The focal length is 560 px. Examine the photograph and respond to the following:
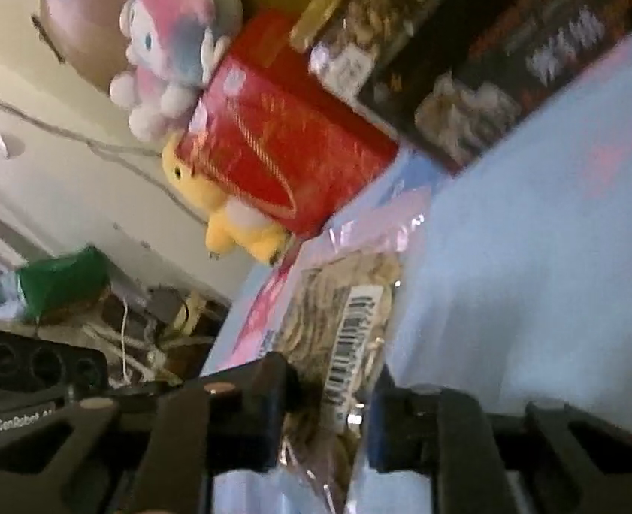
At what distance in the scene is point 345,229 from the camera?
535mm

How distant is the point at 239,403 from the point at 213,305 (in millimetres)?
886

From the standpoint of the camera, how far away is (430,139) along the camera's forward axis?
339 mm

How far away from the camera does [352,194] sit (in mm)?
592

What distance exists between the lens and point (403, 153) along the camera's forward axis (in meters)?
0.511

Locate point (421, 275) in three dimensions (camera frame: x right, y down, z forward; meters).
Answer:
(0.059, 0.011, 0.315)

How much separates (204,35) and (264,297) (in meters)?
0.321

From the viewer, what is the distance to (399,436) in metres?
0.092

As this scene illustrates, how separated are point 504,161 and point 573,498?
25.7 centimetres

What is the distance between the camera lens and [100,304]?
41.79 inches

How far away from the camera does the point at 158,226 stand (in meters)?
0.963

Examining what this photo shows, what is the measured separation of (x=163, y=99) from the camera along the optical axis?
60.5cm

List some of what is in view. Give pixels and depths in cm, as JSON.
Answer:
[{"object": "jar", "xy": [358, 29], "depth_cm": 44.3}, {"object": "red gift box", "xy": [276, 142], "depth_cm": 56.8}, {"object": "black box", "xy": [524, 29], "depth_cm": 25.9}, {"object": "pink plush toy", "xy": [174, 37], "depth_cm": 53.1}]

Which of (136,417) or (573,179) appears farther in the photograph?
(573,179)

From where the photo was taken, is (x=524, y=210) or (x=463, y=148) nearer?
(x=524, y=210)

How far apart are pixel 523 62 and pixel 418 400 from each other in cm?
23.8

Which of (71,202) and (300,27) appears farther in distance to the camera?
(71,202)

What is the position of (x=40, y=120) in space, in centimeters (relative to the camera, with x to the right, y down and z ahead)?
(-50.3, -24.4, 91.4)
